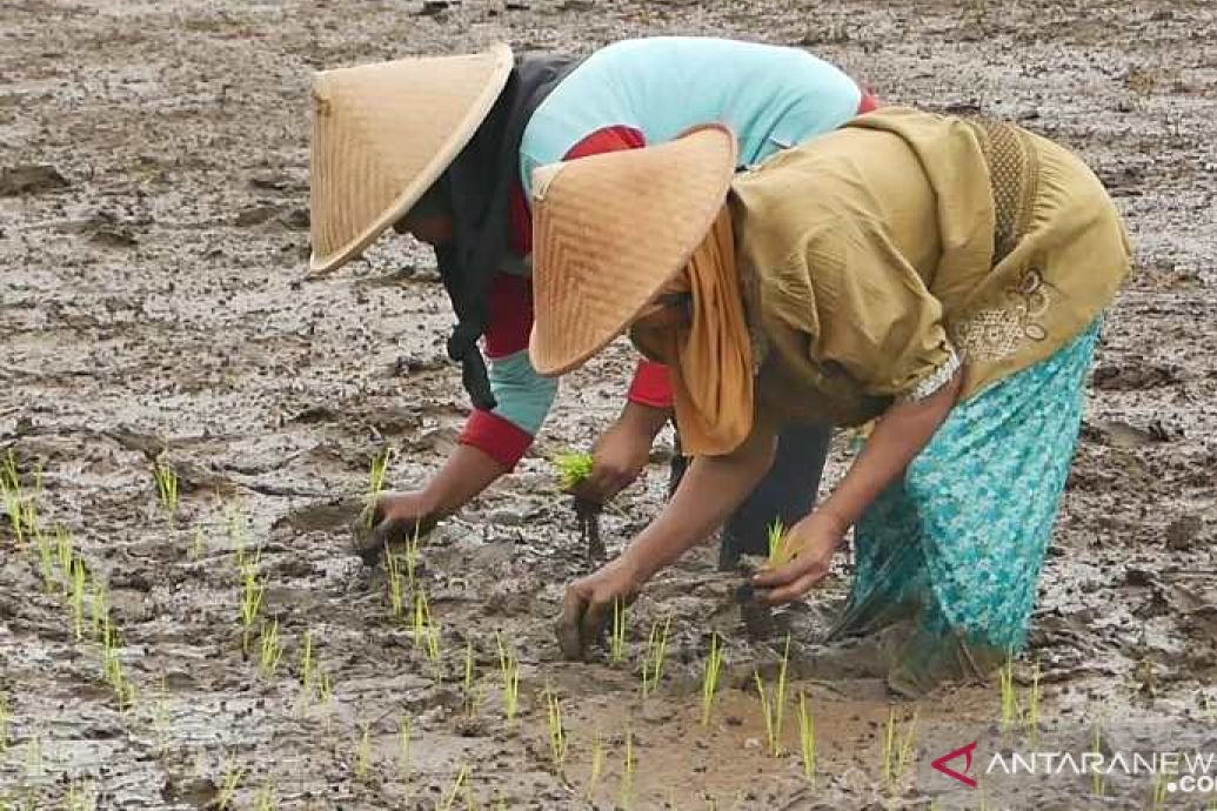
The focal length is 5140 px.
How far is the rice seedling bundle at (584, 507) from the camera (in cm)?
988.3
